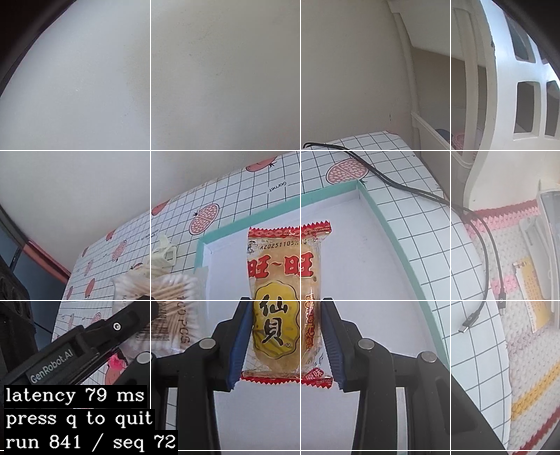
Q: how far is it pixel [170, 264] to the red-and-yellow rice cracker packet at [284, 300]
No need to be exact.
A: About 0.29 metres
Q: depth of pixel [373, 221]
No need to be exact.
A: About 0.23 metres
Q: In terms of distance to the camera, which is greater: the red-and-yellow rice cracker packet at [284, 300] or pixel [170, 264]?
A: Pixel [170, 264]
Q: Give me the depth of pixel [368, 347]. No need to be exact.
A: About 0.07 metres
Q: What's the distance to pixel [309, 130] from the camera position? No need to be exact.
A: About 0.42 metres
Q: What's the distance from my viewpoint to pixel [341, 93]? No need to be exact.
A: About 0.35 metres
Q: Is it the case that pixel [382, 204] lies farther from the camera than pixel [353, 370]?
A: Yep
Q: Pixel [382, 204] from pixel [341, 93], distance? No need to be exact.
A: About 0.28 metres
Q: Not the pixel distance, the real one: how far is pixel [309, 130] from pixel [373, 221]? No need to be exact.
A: About 0.30 metres
